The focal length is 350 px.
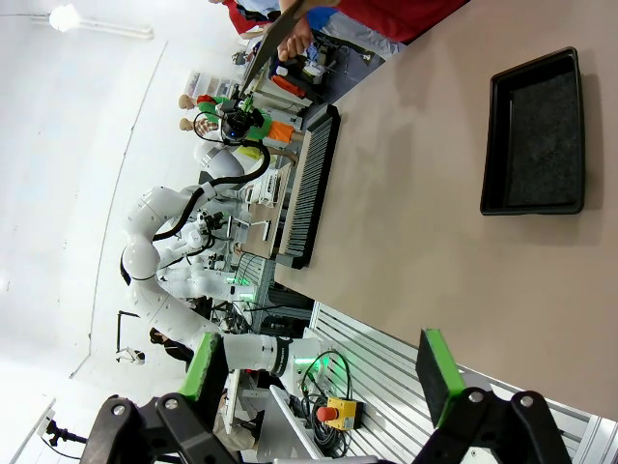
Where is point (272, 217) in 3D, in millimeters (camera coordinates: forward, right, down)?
(2131, -234, -141)

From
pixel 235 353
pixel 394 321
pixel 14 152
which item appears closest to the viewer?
pixel 394 321

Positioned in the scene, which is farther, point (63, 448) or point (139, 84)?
point (139, 84)

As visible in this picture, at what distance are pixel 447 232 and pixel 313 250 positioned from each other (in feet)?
1.677

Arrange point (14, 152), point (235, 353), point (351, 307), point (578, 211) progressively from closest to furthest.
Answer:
point (578, 211) < point (351, 307) < point (235, 353) < point (14, 152)

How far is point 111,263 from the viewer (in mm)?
4734

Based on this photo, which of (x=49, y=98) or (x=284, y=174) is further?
(x=49, y=98)

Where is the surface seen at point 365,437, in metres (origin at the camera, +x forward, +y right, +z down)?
(0.752, 0.134, 0.484)

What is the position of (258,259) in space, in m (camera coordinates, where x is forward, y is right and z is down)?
(2.335, -0.355, 0.132)

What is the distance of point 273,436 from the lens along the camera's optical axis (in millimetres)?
1140

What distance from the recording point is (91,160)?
14.580 ft

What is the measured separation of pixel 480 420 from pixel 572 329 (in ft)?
0.880

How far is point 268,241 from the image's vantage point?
6.970 feet

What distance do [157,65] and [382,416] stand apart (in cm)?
562.5

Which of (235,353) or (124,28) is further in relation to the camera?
(124,28)

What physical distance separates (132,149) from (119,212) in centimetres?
97.2

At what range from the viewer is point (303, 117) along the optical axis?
496.9 centimetres

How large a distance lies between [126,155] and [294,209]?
4621 millimetres

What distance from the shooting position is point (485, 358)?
1.167ft

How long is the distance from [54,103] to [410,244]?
230.01 inches

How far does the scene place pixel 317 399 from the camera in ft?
3.247

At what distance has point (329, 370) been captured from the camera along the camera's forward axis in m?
0.995

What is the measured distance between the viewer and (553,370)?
266mm
